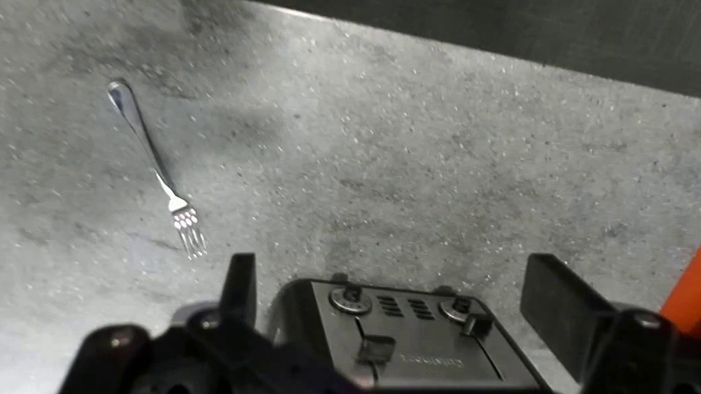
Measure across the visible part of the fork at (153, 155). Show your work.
Physical span ≈ 21.1 cm
Endpoints: (116, 80), (202, 255)
Span in pixels = √((202 − 116)² + (255 − 80)²) = 195 px
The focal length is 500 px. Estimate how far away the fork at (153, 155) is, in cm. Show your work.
Distance = focal length × physical span / span in pixels = 500 × 21.1 / 195 = 54.1 cm
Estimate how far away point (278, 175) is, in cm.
54.4
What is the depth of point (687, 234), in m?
0.660
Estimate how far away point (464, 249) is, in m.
0.623
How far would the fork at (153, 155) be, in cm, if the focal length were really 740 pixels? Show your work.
Distance = focal length × physical span / span in pixels = 740 × 21.1 / 195 = 80.1 cm
